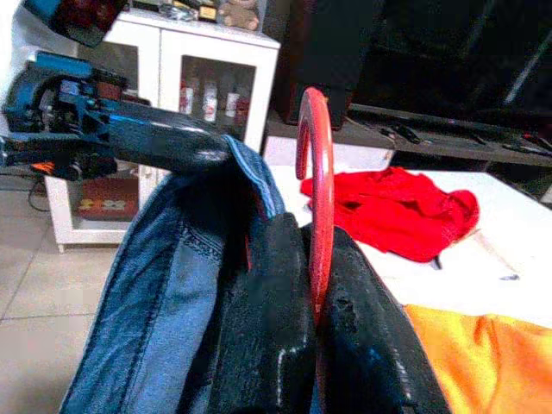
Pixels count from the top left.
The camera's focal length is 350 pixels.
The 3D distance between the spot at 162,318 and the spot at 500,297 comes to 39.9 cm.
The spot at 500,297 appears at a camera distance of 40.3 cm.
distance from the spot at 513,371 to the spot at 203,218 is roughly 28.1 cm
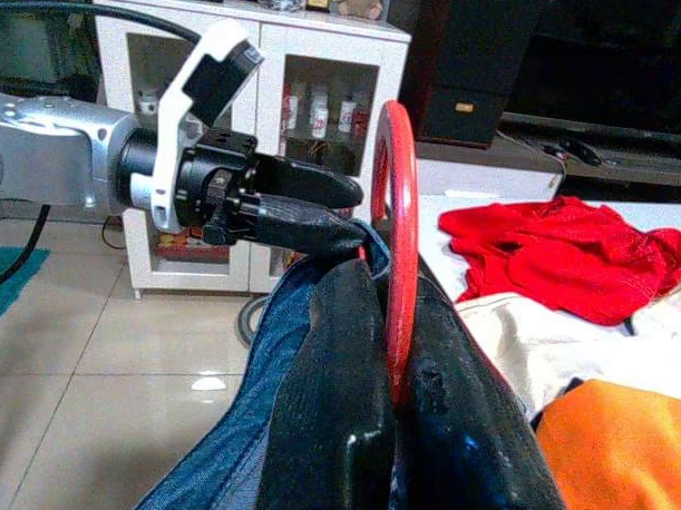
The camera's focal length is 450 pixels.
The 3D distance between the spot at 138,104 and the spot at 494,222 comes to 93.3 cm.
The spot at 67,496 appears at a camera distance of 89.1 cm.
distance from the spot at 551,195 to the spot at 67,496 is roughly 140.8 cm
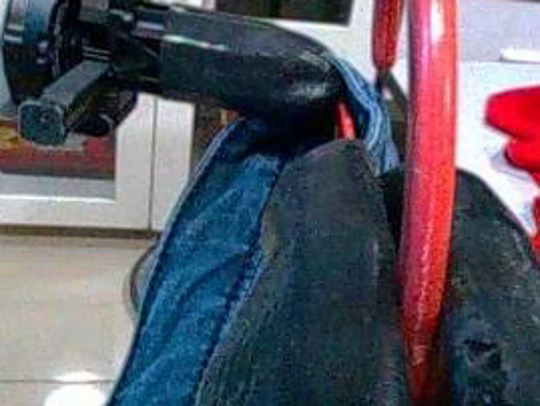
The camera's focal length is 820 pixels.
The 3D distance between the spot at 25,25 and the spot at 422,398 comes to 21.4 cm.
The spot at 514,119 appears at a camera distance of 63.9 cm.
distance from the spot at 420,214 to the spot at 458,306 is roughly 0.8 cm
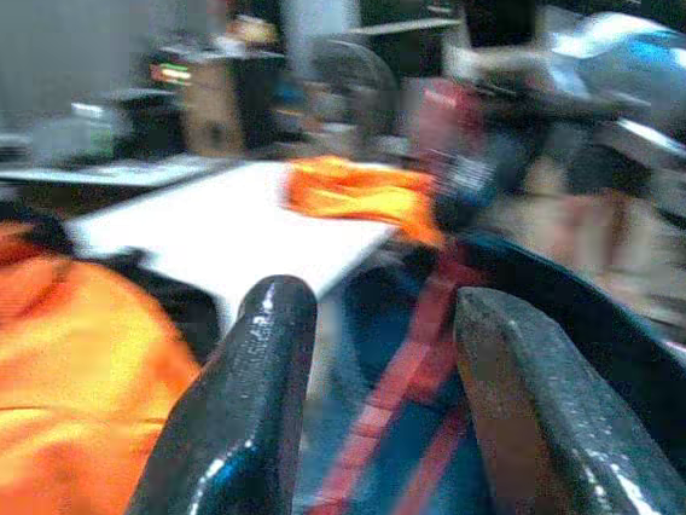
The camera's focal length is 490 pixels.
The 3D distance between the spot at 460,6 and the spot at 506,307 comes to 17.4 cm.
The spot at 506,307 appears at a camera distance of 8.6 cm.
distance from the spot at 663,82 to the spot at 523,28 is roughly 10.3 cm
